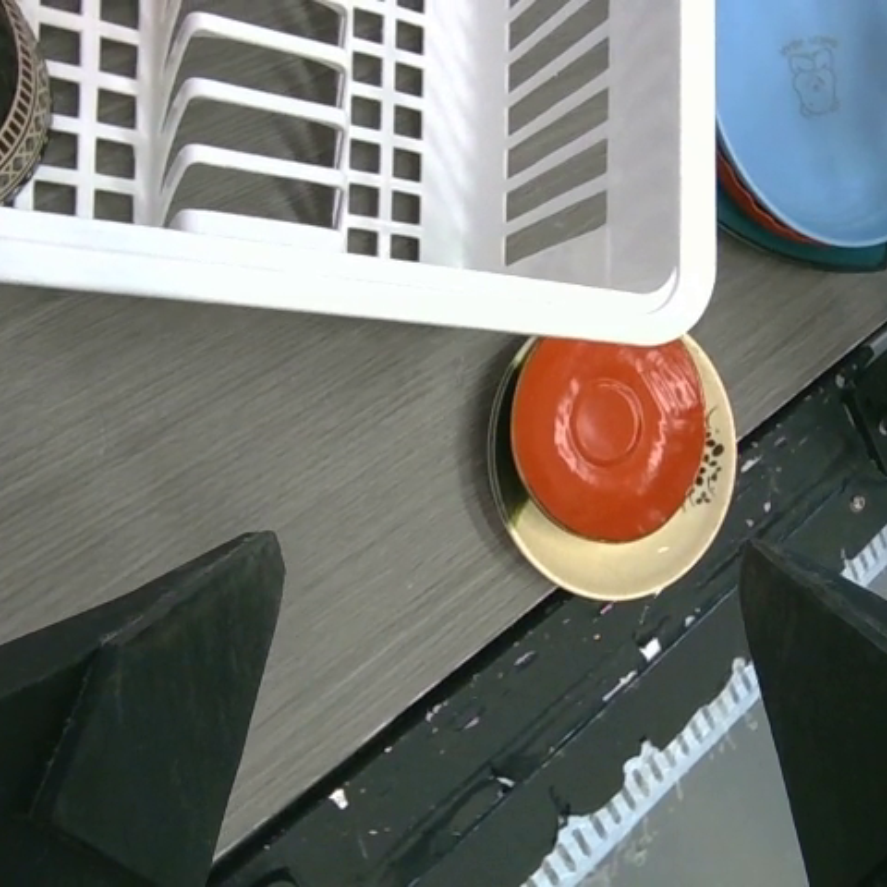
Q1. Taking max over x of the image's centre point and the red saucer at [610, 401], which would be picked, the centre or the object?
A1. The object.

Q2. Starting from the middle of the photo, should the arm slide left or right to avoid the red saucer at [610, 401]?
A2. Left.

